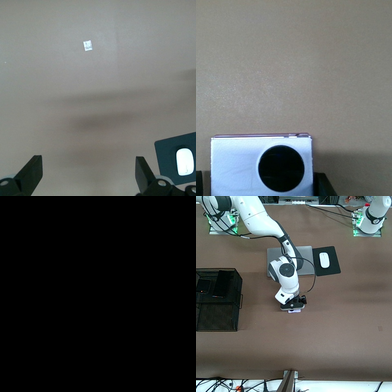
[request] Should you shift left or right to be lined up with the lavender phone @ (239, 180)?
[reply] left
